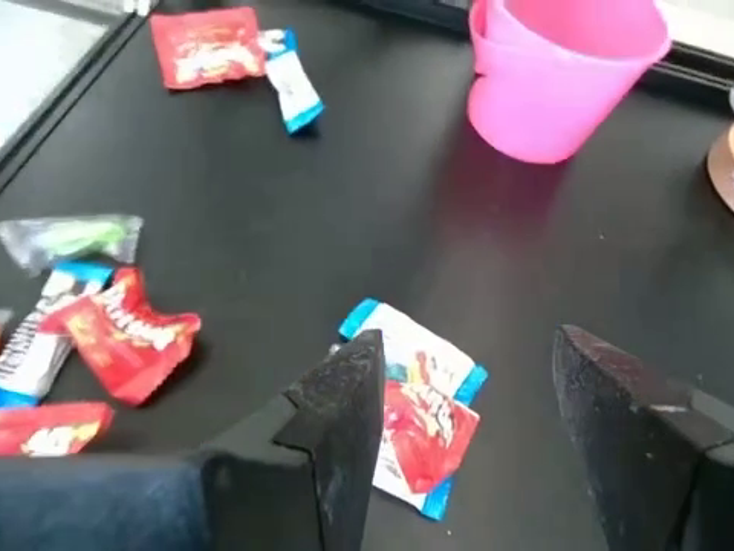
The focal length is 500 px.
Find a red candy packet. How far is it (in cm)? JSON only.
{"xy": [208, 51], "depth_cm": 42.0}
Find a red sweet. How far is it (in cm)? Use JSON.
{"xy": [133, 342], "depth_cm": 26.9}
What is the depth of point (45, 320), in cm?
27.3
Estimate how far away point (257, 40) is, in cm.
43.5
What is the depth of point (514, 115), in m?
0.400
